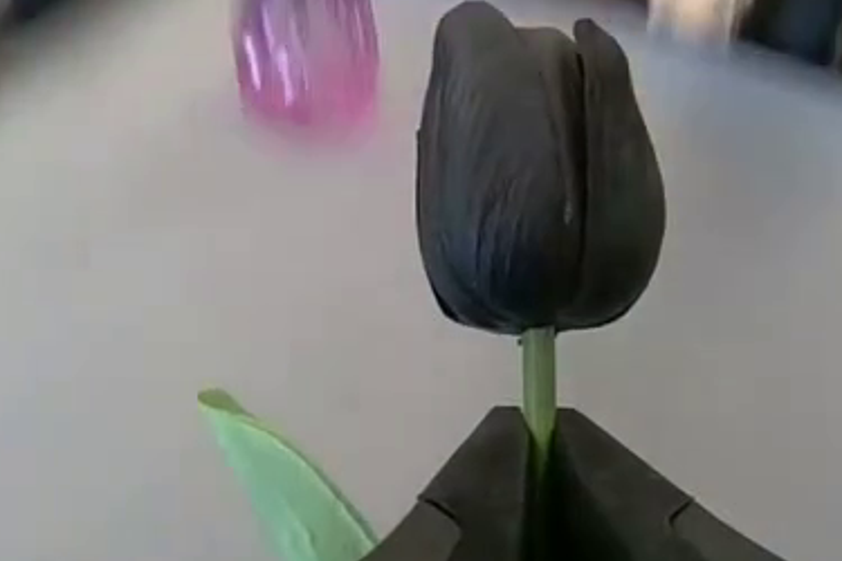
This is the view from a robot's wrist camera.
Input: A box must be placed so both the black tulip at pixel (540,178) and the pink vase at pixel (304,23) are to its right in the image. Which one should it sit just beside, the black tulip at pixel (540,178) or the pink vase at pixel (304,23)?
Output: the pink vase
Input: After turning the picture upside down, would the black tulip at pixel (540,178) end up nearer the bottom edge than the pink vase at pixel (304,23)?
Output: no
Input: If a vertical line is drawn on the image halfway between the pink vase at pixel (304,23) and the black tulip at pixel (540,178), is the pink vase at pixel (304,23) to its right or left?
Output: left
